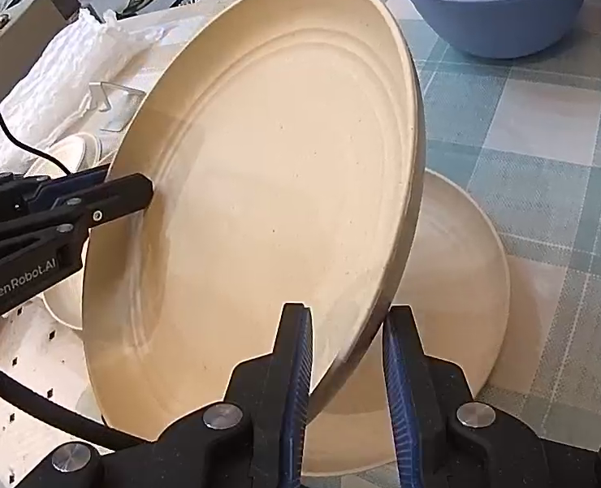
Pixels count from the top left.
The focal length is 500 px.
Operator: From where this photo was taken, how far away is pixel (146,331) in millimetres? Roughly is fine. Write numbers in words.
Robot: Two hundred seven millimetres
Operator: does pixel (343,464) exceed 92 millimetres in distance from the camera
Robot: Yep
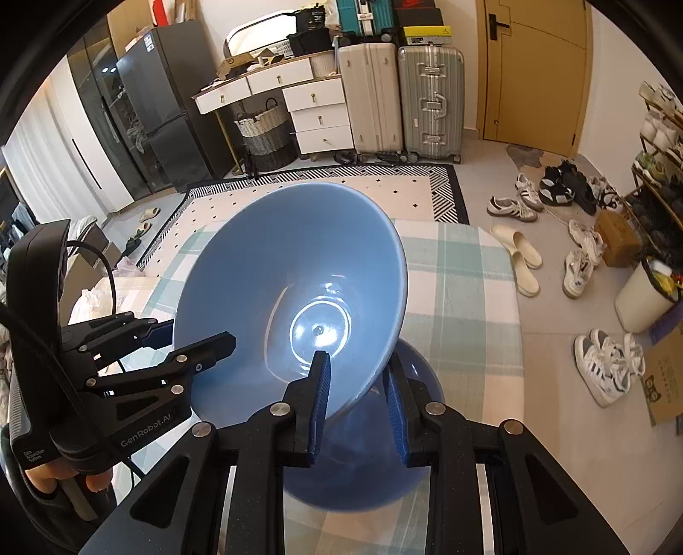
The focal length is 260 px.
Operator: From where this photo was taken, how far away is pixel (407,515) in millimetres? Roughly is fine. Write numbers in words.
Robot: One hundred eighty-five millimetres
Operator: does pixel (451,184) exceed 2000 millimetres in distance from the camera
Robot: Nope
